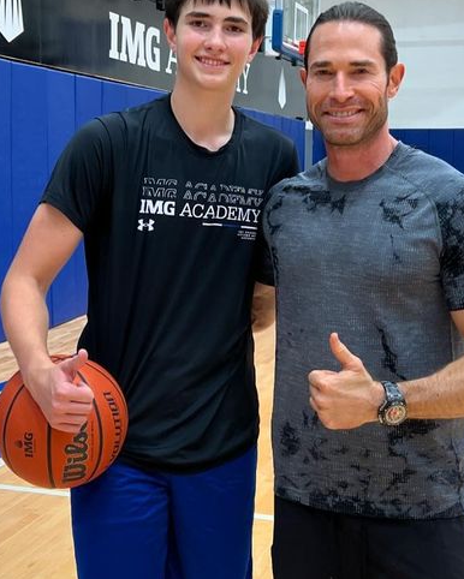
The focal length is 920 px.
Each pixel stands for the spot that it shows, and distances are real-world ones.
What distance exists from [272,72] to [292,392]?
12581 mm

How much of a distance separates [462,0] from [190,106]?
19.4 m

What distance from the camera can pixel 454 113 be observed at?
20.0 metres

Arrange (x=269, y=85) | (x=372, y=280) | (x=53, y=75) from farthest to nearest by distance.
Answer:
(x=269, y=85) > (x=53, y=75) > (x=372, y=280)

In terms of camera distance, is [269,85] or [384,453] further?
[269,85]

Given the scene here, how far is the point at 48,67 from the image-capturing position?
7.80 metres

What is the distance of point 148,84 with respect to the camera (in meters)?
9.76

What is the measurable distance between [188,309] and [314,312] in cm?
26

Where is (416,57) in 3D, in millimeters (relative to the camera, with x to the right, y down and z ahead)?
(4100, -5169, 20020)

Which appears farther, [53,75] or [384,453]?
[53,75]

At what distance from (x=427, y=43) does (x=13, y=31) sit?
14.5 m

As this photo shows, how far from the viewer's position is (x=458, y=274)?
155 centimetres

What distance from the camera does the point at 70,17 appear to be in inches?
318

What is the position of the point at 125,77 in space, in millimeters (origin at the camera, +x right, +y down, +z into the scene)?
(-1076, -2155, 9228)

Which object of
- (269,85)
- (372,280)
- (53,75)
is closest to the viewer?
(372,280)

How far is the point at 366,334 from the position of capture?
161 cm

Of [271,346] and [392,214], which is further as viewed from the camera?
[271,346]

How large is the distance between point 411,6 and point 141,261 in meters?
19.6

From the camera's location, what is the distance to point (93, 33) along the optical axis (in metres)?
8.50

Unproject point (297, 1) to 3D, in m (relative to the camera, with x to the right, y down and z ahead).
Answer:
(0.94, -4.15, 12.98)

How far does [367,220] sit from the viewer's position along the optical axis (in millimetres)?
1601

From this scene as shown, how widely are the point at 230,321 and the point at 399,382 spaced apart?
1.31 feet

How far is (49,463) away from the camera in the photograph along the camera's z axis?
1.74 metres
